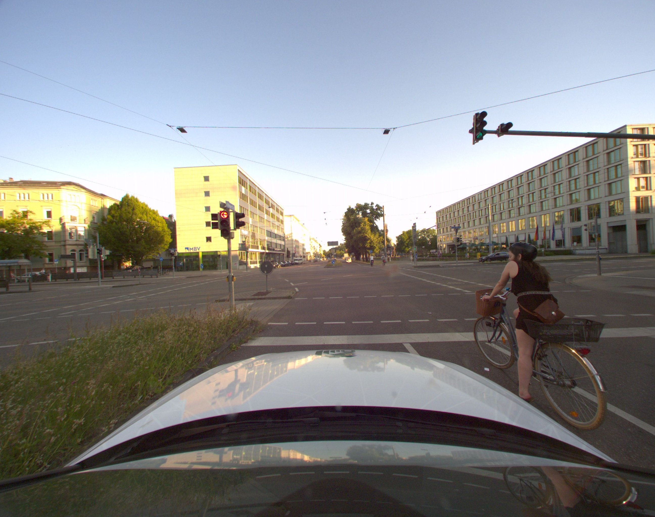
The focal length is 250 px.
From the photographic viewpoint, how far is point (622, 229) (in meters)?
47.5

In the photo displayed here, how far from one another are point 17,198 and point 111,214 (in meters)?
15.0

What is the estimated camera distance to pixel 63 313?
988cm

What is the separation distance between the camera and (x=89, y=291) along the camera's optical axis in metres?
17.7

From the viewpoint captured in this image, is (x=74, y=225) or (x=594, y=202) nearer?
(x=74, y=225)

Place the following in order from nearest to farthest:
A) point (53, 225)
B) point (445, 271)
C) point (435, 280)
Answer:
point (435, 280) < point (445, 271) < point (53, 225)

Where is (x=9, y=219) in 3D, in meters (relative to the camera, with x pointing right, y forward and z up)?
(-55.93, 42.49, 6.45)

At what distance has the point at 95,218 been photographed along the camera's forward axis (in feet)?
162

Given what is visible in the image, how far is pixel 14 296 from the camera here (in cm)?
1678

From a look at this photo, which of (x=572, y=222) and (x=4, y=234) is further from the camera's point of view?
(x=572, y=222)

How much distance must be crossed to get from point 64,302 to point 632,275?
30561 millimetres

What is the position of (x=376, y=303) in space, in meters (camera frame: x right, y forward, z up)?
(1.53, 8.34, -1.57)

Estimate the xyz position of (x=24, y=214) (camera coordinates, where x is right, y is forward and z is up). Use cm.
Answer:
(-4884, 3889, 668)

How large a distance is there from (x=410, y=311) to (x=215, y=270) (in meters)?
47.2

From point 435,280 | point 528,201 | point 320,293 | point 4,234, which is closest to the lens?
point 320,293

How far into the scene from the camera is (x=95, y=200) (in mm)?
49621

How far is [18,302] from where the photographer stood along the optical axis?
14.1m

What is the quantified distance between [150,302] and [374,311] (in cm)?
1065

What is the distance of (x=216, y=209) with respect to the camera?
53.5 metres

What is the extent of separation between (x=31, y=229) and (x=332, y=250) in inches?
1942

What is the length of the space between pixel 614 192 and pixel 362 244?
4918cm

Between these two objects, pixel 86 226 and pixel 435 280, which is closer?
pixel 435 280

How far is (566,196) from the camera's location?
55.9m
